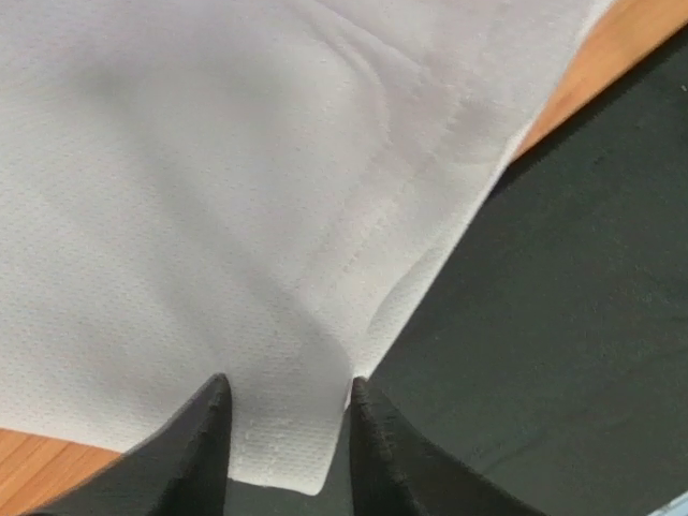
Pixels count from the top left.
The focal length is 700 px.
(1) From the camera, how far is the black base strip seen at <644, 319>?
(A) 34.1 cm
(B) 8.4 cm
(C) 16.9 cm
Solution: C
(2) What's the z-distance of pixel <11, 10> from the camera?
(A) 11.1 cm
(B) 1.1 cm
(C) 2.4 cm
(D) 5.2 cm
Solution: A
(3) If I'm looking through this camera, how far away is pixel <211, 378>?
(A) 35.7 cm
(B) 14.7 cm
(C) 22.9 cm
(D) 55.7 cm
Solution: B
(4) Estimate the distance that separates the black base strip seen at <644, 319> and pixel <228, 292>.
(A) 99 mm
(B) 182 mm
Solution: A
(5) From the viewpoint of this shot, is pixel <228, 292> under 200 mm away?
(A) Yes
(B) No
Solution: A
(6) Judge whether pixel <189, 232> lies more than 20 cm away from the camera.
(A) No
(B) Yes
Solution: A
